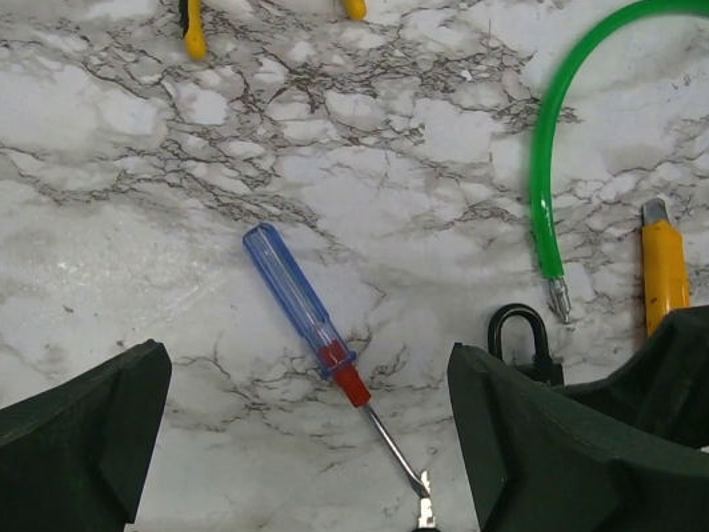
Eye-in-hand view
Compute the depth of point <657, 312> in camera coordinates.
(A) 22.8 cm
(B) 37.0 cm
B
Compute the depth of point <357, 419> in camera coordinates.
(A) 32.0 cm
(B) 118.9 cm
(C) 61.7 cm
A
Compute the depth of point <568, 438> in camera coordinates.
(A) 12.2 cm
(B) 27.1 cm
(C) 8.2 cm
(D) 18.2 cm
C
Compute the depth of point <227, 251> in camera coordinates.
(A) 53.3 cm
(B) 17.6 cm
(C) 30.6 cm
C
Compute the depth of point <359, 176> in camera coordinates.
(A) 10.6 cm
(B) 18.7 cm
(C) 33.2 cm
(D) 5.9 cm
C
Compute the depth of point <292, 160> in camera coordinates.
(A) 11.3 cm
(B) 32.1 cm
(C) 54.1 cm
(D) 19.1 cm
B
